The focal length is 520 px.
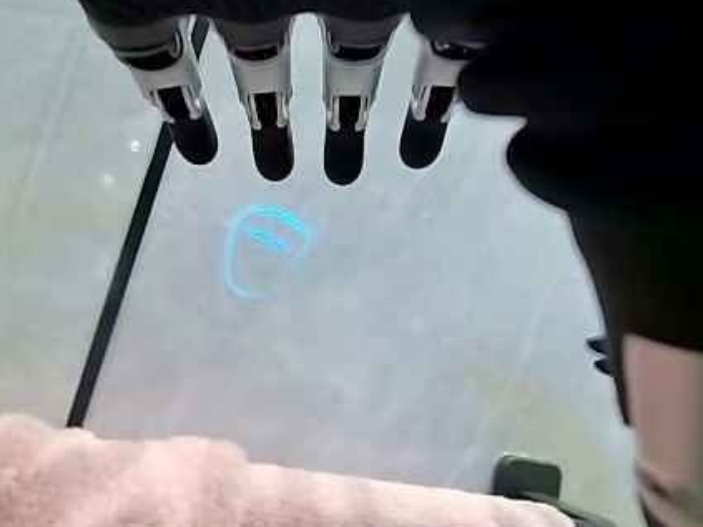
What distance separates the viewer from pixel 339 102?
0.492ft

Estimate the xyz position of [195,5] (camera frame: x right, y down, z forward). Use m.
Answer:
(-0.023, -0.037, 0.074)

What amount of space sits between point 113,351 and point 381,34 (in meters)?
0.190

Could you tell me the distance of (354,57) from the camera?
12.6 centimetres

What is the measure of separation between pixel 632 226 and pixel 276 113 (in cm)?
12.0

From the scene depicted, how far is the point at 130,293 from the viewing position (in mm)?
241

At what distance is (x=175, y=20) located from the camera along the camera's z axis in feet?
0.320

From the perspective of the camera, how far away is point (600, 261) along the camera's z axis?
6.0 centimetres

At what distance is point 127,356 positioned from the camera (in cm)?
23.7

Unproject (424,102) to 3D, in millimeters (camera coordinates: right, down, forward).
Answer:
(20, -44, 142)

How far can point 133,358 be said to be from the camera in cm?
23.9

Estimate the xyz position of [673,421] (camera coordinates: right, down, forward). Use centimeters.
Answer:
(3.6, 1.8, 6.2)

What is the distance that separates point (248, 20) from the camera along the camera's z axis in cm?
8.0

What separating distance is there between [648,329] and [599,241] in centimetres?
1.1

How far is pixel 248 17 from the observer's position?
0.255 feet
